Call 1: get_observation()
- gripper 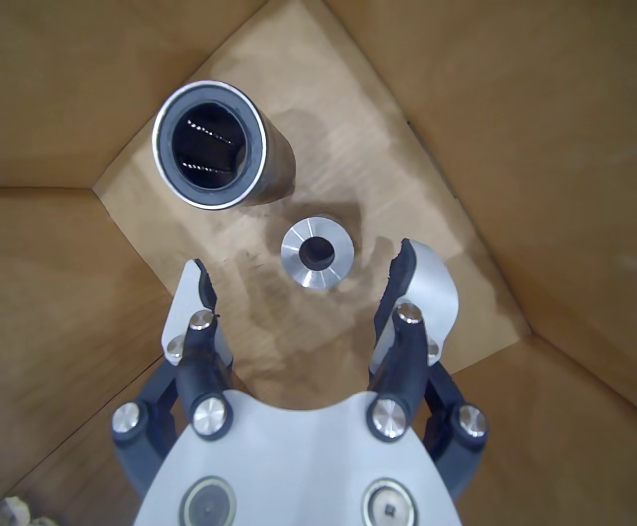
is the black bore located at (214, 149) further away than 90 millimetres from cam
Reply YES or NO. YES
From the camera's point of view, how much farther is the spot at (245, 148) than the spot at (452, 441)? 101 millimetres
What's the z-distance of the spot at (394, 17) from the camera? 91 millimetres
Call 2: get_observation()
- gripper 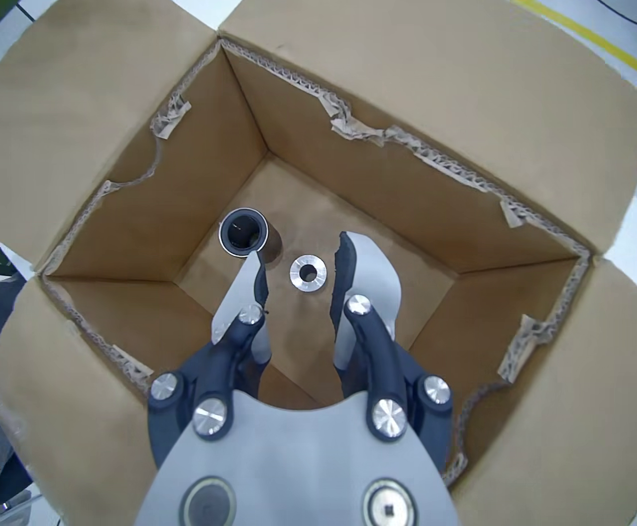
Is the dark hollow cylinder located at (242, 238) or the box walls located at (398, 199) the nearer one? the box walls
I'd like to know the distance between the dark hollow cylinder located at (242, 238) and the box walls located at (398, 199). 164 millimetres
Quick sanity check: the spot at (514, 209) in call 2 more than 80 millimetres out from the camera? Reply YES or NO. YES
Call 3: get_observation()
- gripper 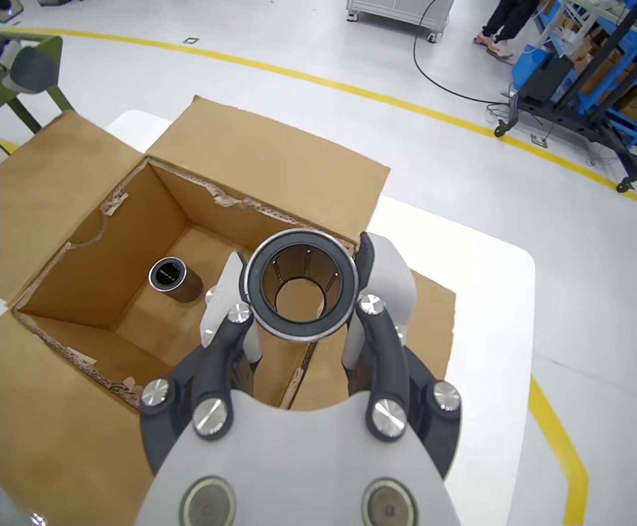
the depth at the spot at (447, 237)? 463 millimetres
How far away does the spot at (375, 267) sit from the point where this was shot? 92 millimetres
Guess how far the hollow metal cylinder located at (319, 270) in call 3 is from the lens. 122 millimetres
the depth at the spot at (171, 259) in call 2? 279 millimetres
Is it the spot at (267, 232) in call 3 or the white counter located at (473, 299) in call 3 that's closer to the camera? the spot at (267, 232) in call 3
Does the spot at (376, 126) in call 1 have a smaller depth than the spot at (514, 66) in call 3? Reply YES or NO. YES
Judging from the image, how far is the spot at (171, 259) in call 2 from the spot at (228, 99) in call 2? 186 millimetres
